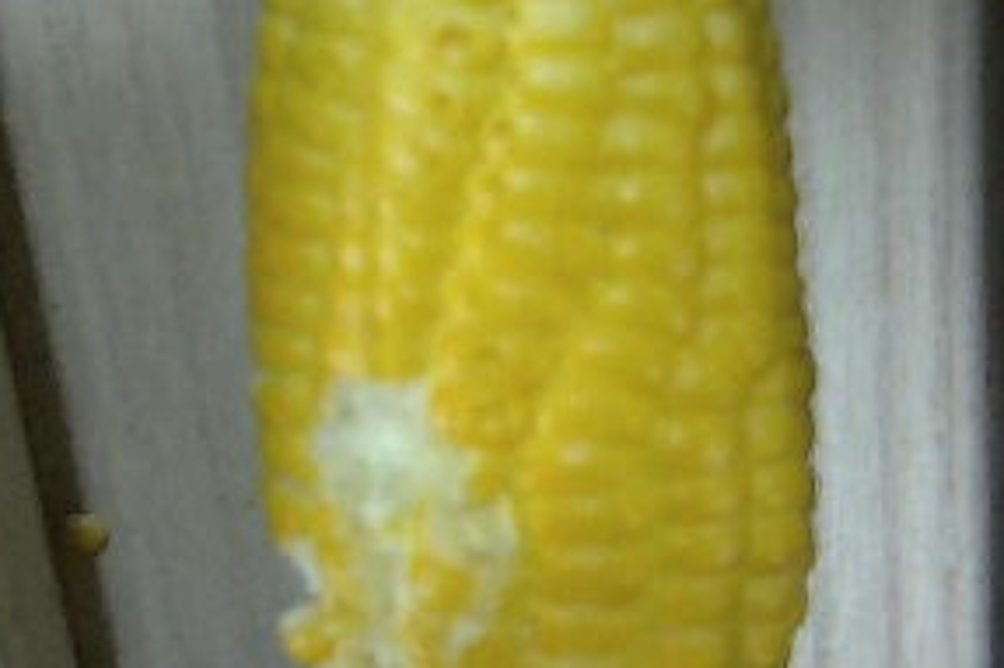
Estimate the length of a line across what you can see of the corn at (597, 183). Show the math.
Physical size ≈ 4.1 cm
Opposite edges: (246, 202), (791, 174)
Size in pixels = sqrt((791 - 246)^2 + (202 - 174)^2) = 546 px
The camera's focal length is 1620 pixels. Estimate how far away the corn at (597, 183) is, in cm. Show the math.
Depth = focal length * physical size / size in pixels = 1620 * 4.1 / 546 = 12.2 cm
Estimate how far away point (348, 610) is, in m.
0.12
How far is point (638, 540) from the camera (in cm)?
12.0
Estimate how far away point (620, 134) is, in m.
0.11
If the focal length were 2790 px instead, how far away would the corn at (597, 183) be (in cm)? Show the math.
Depth = focal length * physical size / size in pixels = 2790 * 4.1 / 546 = 21.0 cm
